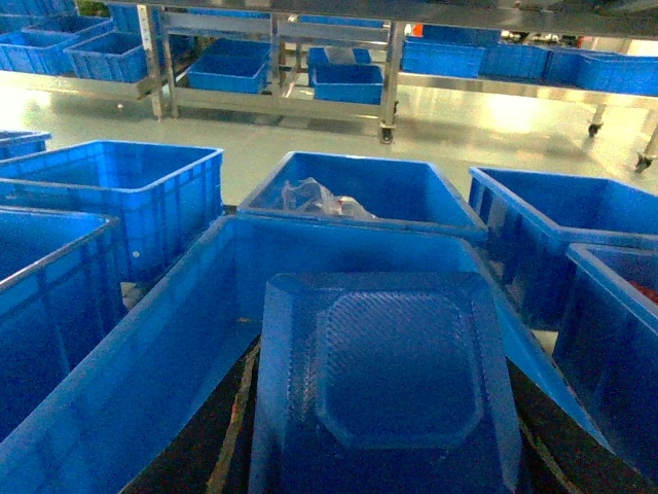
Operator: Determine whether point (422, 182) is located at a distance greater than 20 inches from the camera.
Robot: yes
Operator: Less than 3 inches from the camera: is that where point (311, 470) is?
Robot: yes
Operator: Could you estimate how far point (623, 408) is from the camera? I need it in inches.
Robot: 16.8 inches
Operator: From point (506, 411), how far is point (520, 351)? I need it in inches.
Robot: 11.4 inches
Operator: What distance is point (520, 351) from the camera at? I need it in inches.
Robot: 13.0 inches
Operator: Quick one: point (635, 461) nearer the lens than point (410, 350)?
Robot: no
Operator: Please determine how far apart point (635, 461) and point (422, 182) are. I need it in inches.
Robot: 26.9 inches
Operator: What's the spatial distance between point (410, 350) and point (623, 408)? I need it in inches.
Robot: 18.8 inches
